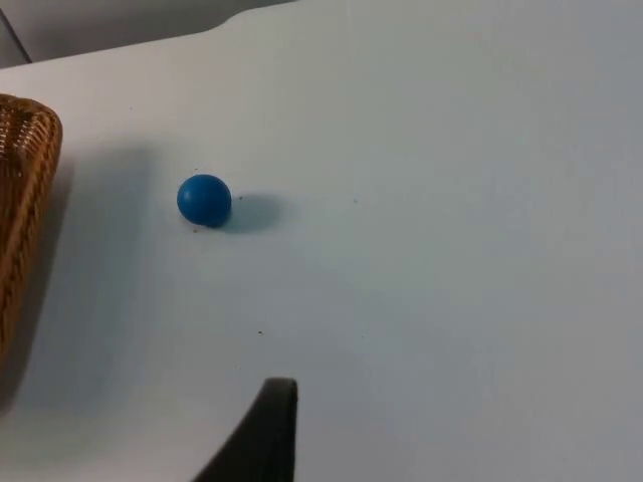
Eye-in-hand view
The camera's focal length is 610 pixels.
Would a 24 millimetres slot accommodate the ball widthwise? Format: JSON
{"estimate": false}
How far away from the viewer does the ball sit in millimetres? Format: JSON
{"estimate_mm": 480}
